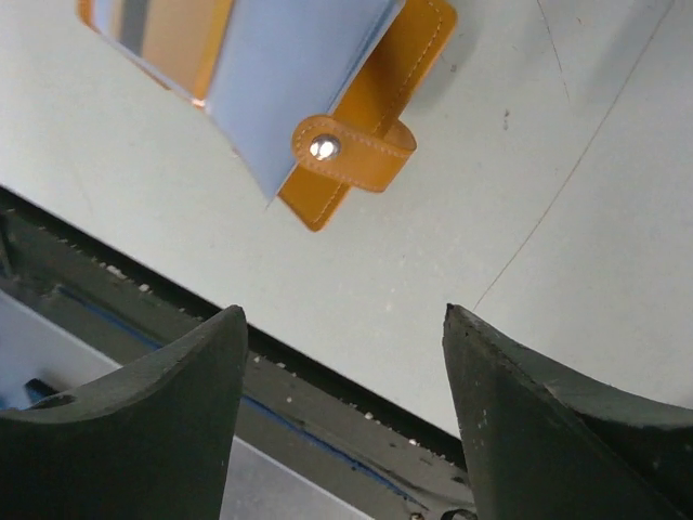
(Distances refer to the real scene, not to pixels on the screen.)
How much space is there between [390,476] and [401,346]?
0.415ft

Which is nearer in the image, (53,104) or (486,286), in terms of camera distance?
(486,286)

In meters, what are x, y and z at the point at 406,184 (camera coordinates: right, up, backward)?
(0.026, 0.032, -0.199)

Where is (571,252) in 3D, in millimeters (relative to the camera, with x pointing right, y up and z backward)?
(90, 3, -185)

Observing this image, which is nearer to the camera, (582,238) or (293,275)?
(582,238)

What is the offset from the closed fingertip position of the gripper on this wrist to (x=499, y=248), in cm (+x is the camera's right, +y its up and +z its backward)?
(6.6, 2.3, -4.8)

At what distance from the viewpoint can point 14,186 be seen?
32.7cm

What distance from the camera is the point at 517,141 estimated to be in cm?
17.0

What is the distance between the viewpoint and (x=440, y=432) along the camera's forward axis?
0.283 meters

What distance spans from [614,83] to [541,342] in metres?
0.116

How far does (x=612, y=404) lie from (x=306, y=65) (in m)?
0.144

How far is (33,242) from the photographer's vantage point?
355mm

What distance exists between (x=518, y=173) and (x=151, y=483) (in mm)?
156

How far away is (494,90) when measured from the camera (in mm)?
164

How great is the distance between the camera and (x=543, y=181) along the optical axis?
0.174 m

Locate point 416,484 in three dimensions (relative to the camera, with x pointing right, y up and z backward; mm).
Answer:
(48, -155, -318)

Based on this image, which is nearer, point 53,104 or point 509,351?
point 509,351

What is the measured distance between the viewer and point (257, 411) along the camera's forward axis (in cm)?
35.1

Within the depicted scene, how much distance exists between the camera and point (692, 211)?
0.521 ft

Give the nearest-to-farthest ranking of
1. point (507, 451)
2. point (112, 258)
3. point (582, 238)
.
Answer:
point (507, 451), point (582, 238), point (112, 258)

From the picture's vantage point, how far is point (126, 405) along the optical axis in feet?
0.239

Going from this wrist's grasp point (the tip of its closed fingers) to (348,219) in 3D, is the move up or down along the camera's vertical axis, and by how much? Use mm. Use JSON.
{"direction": "up", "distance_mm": 37}

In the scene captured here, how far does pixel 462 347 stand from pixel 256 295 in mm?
179

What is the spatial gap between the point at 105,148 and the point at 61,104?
0.034 metres

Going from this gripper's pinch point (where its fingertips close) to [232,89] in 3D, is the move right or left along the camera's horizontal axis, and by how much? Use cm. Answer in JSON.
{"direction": "left", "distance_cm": 4.6}

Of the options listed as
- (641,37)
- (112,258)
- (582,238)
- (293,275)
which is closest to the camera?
(641,37)

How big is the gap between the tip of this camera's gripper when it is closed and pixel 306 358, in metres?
0.158
